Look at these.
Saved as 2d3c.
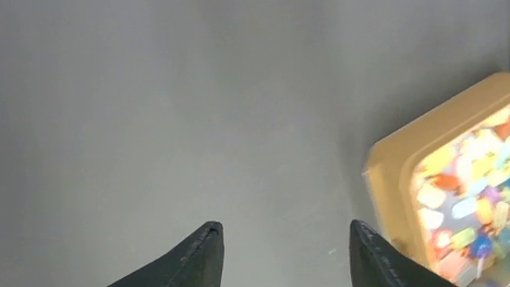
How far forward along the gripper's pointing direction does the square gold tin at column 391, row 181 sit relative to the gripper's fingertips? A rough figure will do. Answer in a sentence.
Ignoring sideways offset, the square gold tin at column 391, row 181 is ahead of the fingertips along the gripper's axis by 126 mm.
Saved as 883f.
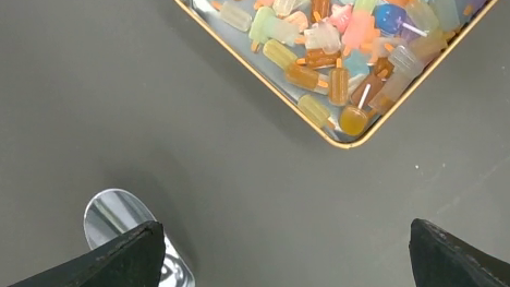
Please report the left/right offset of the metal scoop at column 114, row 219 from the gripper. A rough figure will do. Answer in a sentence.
The left-right offset of the metal scoop at column 114, row 219 with respect to the end effector is 127 mm left.
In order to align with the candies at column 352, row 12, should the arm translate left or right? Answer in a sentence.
With respect to the fingers, the candies at column 352, row 12 are located on the right.
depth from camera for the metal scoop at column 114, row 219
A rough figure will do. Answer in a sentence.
Seen from the camera, the metal scoop at column 114, row 219 lies at a depth of 319 mm.
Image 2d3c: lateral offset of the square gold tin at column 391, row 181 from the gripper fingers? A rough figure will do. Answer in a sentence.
Laterally, the square gold tin at column 391, row 181 lies away from the gripper tips by 81 mm right.
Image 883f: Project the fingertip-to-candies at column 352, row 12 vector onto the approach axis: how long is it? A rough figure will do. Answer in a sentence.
The along-axis distance from the fingertips to the candies at column 352, row 12 works out to 227 mm.
